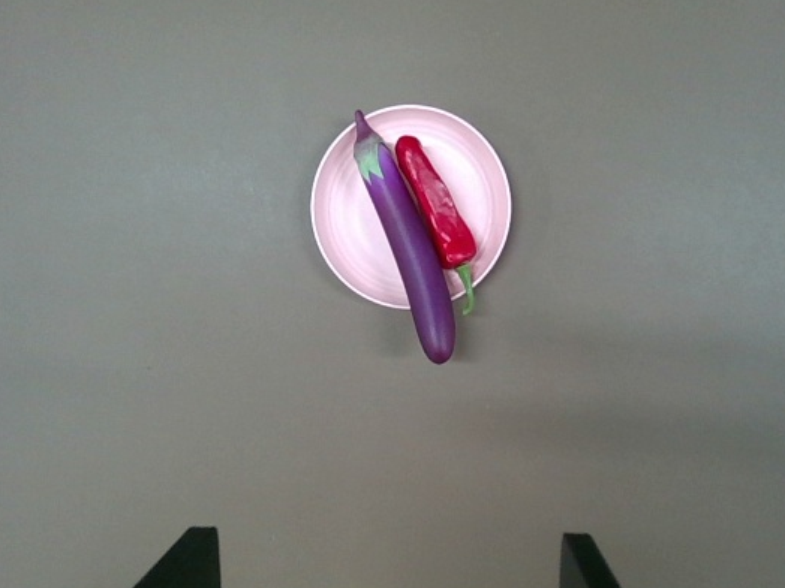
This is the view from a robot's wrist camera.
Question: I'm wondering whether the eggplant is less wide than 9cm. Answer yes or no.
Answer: Yes

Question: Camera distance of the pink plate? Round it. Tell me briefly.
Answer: Roughly 60cm from the viewpoint.

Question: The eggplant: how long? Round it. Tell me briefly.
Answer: Probably 24cm.

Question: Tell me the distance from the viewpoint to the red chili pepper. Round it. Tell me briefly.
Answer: 55cm from the camera.

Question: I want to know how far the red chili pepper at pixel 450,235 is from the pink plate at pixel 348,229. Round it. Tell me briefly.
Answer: roughly 11cm

